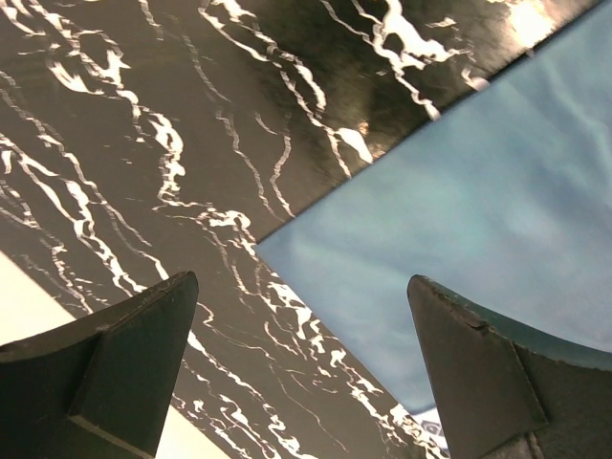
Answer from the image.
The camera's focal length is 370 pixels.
**Question:** Does reaching the blue cloth seen at column 490, row 205 mean moving the hand left or right? Answer in JSON.
**Answer:** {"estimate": "right"}

**Question:** Quick check: fingertips to the blue cloth seen at column 490, row 205, along the approach axis, how far, in m? Answer in JSON.
**Answer:** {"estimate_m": 0.067}

